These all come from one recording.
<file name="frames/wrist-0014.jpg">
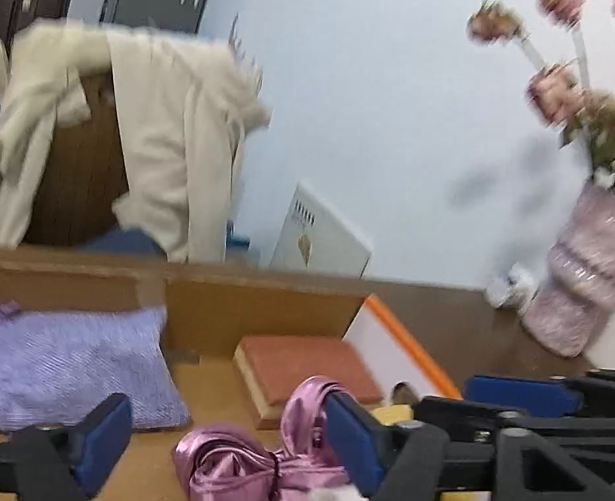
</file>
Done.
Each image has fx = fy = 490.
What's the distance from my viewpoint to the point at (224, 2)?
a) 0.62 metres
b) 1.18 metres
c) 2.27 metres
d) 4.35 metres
c
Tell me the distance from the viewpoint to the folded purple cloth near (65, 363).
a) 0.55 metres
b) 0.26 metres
b
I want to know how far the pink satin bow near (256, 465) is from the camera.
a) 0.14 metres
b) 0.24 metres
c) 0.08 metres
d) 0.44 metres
b
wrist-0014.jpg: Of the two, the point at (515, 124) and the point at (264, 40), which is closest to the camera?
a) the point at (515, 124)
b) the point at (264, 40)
a
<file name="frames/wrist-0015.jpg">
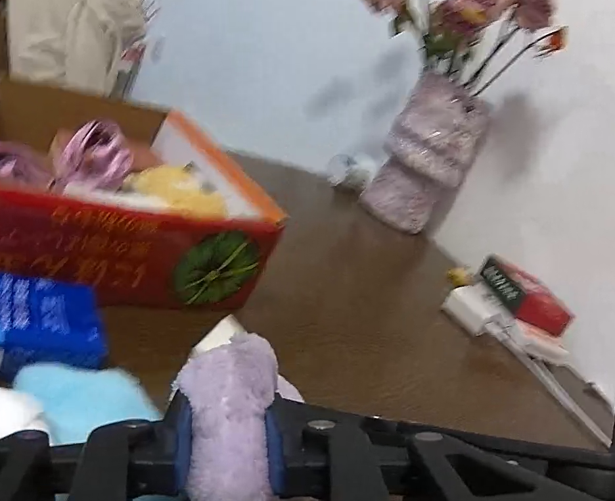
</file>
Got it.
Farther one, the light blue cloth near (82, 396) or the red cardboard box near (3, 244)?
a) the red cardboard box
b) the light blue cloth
a
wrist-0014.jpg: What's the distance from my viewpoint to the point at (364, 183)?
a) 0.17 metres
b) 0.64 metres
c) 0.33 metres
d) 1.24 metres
d
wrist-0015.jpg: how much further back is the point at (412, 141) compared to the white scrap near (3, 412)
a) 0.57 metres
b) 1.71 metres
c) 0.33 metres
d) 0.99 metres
a
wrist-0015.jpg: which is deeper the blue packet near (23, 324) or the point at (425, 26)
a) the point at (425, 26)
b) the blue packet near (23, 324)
a
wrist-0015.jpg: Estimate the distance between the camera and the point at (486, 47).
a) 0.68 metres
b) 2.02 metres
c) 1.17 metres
a
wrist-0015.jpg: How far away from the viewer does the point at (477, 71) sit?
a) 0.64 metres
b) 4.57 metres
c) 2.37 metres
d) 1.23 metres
a
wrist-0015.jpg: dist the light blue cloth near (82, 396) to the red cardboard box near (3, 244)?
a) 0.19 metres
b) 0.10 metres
b
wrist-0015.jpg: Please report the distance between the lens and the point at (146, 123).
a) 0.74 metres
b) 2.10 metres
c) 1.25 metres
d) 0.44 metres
d
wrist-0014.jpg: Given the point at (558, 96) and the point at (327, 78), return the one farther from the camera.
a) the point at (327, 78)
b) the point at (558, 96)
a
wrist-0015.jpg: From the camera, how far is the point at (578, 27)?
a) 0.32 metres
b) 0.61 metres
b
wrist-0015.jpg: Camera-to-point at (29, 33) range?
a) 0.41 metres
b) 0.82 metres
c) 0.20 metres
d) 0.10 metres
b
